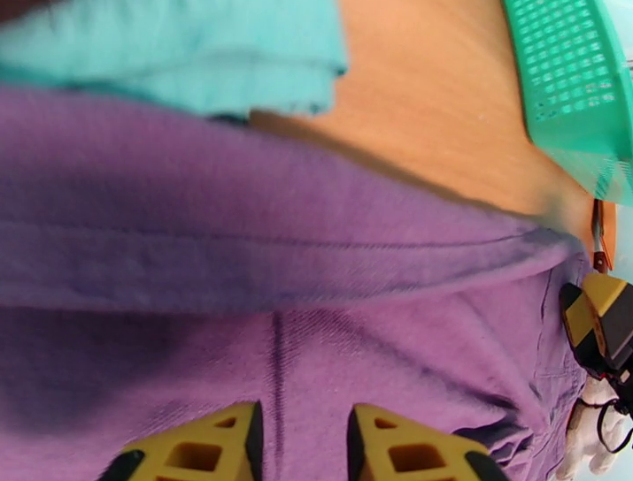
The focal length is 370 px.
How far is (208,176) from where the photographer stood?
0.11 m

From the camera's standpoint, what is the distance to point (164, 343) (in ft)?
0.35

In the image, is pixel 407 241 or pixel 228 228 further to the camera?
pixel 407 241

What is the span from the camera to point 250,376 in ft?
0.41

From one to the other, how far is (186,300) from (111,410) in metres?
0.04

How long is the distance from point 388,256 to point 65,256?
4.67 inches

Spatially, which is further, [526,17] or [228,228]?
[526,17]

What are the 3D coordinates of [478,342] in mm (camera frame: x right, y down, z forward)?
(94, 59, 194)

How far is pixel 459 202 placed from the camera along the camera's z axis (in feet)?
0.63

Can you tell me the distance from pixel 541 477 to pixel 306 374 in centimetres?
48.6

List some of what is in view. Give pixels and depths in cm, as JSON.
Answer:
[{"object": "trousers", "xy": [243, 257], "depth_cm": 11.8}]

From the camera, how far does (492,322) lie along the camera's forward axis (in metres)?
0.21

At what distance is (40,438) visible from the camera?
78 mm

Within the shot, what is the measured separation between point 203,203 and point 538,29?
300 millimetres

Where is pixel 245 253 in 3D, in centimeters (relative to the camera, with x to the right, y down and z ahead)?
(-2.3, 0.4, 11.9)

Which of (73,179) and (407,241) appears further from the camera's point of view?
(407,241)

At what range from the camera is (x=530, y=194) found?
10.14 inches

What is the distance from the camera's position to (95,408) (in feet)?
0.30
